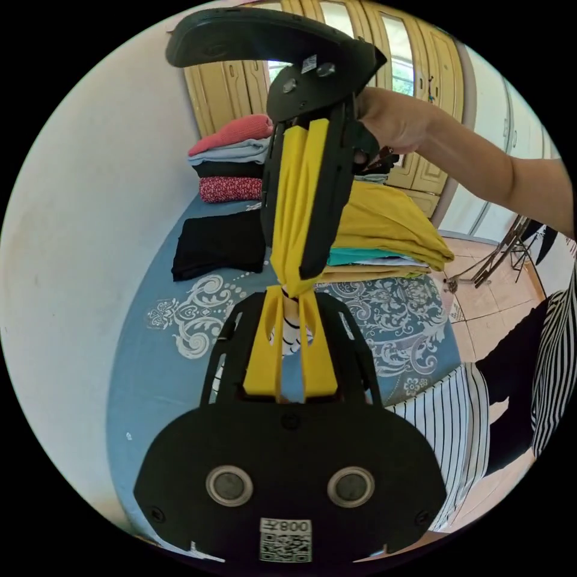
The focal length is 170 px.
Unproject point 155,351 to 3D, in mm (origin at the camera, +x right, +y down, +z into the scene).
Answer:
(-401, 168, 390)

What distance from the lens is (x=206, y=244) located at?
0.566 meters

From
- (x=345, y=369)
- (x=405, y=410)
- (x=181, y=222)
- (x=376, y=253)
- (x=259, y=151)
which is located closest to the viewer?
(x=345, y=369)

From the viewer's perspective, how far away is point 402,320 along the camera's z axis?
378 millimetres

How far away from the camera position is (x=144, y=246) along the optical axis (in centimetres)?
56.9

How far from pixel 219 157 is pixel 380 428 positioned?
937 millimetres

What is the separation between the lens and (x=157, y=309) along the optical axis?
0.471m

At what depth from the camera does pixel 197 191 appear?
0.919m

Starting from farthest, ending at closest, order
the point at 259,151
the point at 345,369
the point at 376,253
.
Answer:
1. the point at 259,151
2. the point at 376,253
3. the point at 345,369

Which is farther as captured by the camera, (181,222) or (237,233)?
(181,222)

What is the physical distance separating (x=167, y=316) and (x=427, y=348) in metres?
0.747

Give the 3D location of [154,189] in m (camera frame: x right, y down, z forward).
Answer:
(-0.668, -0.522, 0.567)

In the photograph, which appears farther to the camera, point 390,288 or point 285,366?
point 390,288

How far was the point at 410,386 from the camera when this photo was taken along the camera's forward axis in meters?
0.292

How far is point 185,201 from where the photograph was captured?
0.819 m

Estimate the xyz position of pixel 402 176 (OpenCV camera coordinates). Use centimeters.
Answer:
(95.4, -101.2, 103.6)

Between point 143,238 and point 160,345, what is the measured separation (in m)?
0.511

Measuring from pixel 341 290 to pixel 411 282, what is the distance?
0.229 m

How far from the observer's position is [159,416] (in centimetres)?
29.0

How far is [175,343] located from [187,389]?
5.37 inches

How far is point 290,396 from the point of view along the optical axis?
0.322 m

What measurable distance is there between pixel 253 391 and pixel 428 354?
1.479 ft
